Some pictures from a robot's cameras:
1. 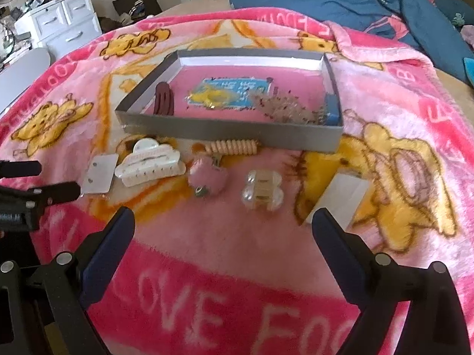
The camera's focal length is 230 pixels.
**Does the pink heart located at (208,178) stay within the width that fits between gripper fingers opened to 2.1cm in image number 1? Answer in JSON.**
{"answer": false}

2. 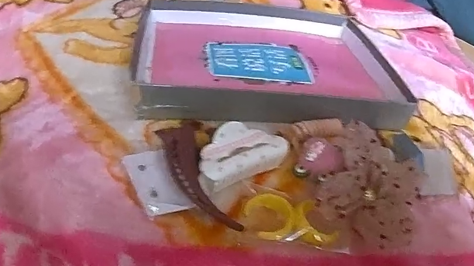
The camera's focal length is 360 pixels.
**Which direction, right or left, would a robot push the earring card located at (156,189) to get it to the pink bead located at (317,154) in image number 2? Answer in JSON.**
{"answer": "right"}

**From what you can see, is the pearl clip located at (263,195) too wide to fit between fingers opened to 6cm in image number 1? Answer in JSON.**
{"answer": false}

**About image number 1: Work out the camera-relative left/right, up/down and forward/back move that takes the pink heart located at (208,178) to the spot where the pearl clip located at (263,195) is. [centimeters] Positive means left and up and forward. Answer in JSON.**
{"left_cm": -4.8, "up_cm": -1.2, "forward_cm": -2.5}

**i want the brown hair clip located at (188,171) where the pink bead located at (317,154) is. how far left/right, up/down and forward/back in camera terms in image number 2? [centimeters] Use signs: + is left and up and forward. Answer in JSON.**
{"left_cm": -10.3, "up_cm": 1.5, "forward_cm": 2.6}

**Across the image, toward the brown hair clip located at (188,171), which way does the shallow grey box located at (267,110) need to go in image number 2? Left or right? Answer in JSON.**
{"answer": "left"}

